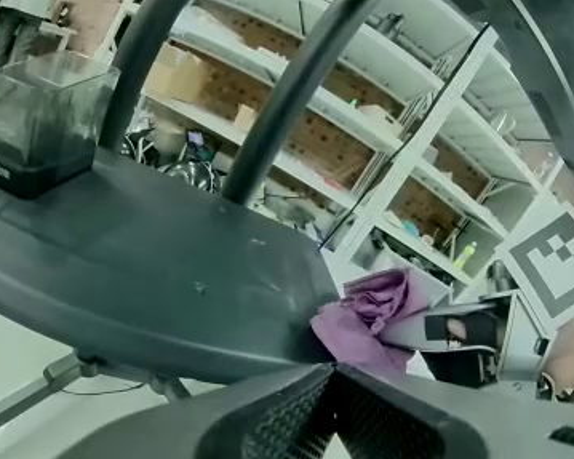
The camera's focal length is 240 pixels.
Operator: Measure the straight-line distance from the cloth seen at column 365, row 311 to point column 223, row 72.
Robot: 2.16 m
Operator: How far back is point column 398, row 130 relative to the cloth seen at column 365, row 311, as seen by the camera?
Robot: 1.24 m
Operator: Quick one: depth of point column 223, row 72?
Robot: 1.78 m
Operator: Where along the depth axis is point column 360, row 207, counting from the camera?
Robot: 1.34 m
Operator: Looking at this photo, what's the depth of point column 438, row 215?
Robot: 1.85 m
Operator: Point column 368, row 114 and point column 413, row 191: which one is nearer to the camera?
Robot: point column 368, row 114
Operator: Point column 323, row 26 — depth?
Robot: 0.26 m
Operator: Checking: how far is point column 323, row 26 from point column 360, row 207?
Robot: 1.16 m
